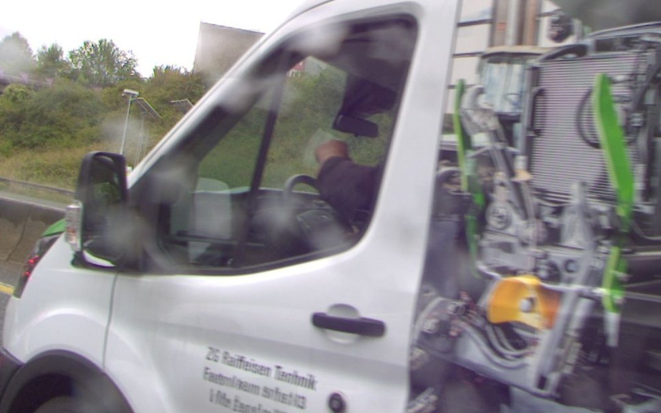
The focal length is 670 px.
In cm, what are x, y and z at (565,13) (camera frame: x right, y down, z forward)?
(52, -41, 142)

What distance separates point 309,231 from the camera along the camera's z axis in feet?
7.38

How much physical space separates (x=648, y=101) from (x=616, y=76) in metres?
0.09

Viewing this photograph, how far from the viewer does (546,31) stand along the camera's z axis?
139 centimetres

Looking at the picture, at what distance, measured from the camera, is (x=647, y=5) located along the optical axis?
1320 mm

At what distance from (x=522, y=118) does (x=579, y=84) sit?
148 millimetres

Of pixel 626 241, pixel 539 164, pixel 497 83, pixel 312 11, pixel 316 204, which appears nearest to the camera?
pixel 626 241

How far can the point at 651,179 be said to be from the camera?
1204mm

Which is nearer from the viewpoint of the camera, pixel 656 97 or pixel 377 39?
pixel 656 97

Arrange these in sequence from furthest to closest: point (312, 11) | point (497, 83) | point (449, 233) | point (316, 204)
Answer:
point (316, 204) > point (312, 11) > point (449, 233) > point (497, 83)

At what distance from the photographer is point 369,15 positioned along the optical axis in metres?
1.87

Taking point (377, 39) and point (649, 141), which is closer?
point (649, 141)

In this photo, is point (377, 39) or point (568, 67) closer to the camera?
point (568, 67)

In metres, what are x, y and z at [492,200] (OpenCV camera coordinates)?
(0.36, -0.01, 1.45)

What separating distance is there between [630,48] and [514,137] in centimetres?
35

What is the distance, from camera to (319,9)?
1.96m

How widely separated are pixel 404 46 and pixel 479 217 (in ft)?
2.30

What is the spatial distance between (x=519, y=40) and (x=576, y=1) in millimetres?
179

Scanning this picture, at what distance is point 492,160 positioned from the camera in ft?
5.22

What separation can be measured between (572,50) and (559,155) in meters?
0.24

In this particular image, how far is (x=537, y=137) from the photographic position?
1540 millimetres

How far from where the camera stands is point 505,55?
1.44 m

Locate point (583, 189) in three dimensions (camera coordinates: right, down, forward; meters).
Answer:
(0.52, -0.03, 1.32)
